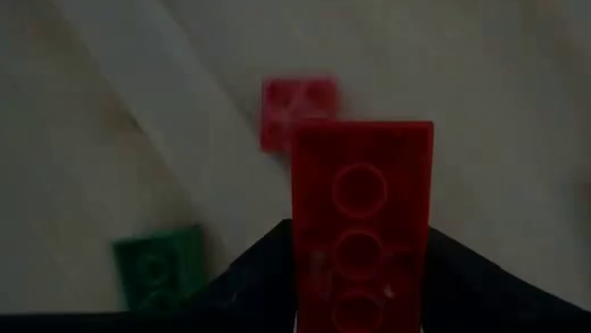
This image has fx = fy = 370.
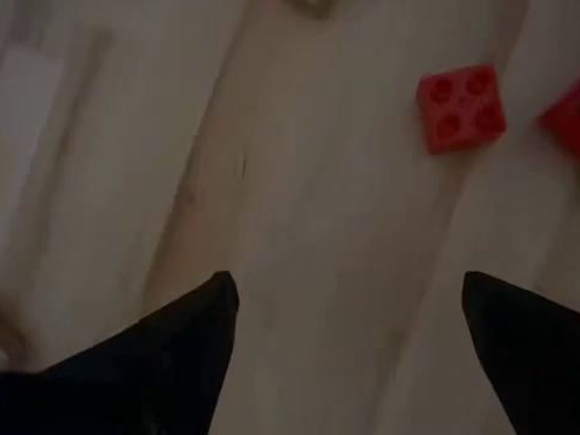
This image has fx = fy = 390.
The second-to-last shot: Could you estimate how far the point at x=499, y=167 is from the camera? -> Approximately 0.157 m.
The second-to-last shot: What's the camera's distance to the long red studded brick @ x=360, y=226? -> Approximately 0.083 m.
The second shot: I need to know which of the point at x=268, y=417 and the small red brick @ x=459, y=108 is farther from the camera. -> The point at x=268, y=417.
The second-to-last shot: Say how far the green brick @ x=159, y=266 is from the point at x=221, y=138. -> Approximately 0.063 m.
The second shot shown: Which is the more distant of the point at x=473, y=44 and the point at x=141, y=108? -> The point at x=141, y=108.
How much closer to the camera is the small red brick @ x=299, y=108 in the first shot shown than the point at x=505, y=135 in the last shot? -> 0.026 m.
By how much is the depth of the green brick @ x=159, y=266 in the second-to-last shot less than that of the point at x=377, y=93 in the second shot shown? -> 0.032 m.
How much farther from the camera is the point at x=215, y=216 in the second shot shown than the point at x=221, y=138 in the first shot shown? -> 0.032 m.
